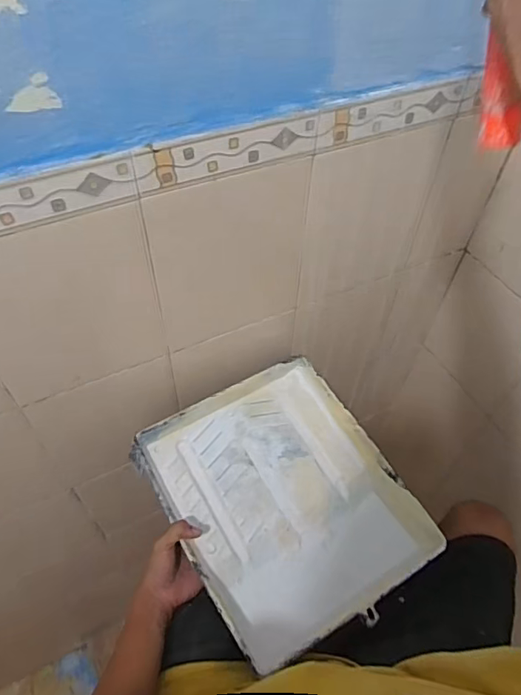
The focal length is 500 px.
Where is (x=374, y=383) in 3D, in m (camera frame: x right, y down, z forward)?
(0.243, 0.076, 1.060)

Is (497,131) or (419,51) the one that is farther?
(419,51)

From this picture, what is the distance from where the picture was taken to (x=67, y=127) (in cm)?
41.5

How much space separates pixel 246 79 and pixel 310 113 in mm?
80

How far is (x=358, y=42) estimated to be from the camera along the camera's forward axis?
48.6 cm

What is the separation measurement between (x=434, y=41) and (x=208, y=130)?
26.2 centimetres

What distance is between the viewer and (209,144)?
1.577 feet

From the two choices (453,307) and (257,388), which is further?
(453,307)

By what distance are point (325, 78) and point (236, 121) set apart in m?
0.101

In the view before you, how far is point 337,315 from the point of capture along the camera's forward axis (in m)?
0.792

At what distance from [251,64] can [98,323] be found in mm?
342

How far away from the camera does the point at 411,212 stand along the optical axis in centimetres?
69.6

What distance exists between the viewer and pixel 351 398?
3.379 feet

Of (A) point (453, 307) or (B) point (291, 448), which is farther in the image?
(A) point (453, 307)

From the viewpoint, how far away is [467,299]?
881 millimetres

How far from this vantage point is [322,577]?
0.665 meters

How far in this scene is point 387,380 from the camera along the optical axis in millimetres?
1048

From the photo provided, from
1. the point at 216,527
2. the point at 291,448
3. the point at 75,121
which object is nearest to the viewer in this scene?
the point at 75,121

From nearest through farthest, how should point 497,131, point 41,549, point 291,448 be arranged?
point 497,131 < point 291,448 < point 41,549

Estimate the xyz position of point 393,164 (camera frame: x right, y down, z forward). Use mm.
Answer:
(163, -225, 613)

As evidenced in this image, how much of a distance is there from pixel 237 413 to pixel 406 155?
1.370ft

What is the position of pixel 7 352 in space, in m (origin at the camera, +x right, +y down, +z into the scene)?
(-0.287, 0.005, 0.565)

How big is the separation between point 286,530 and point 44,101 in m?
0.559
